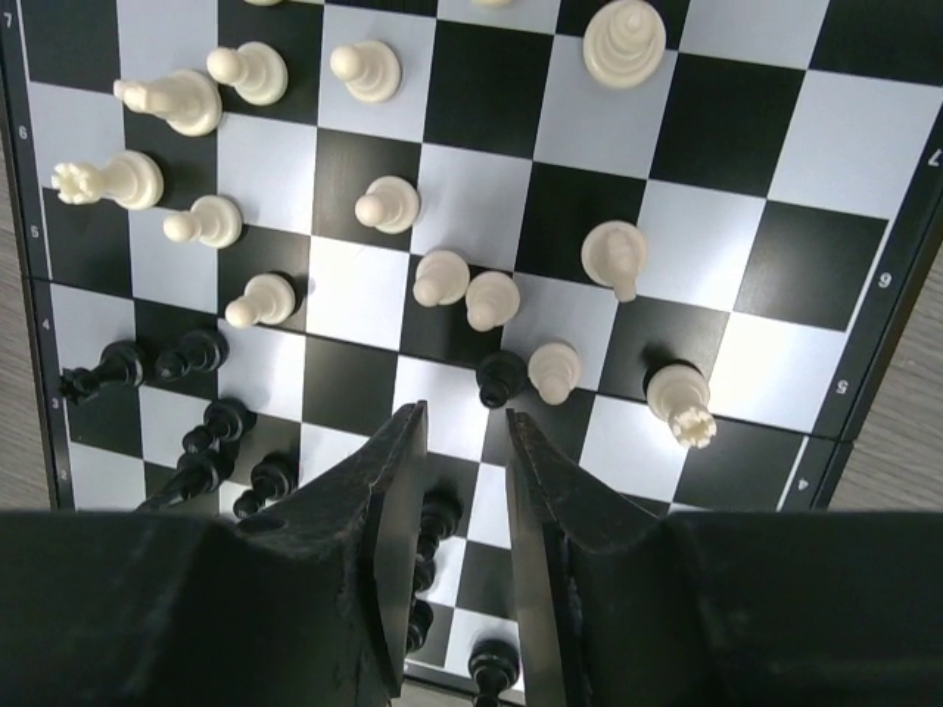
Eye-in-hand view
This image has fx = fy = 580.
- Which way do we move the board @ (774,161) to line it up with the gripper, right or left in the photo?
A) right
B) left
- B
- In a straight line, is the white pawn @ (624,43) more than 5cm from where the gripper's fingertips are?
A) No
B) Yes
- B
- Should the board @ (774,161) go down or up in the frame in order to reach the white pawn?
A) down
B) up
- B
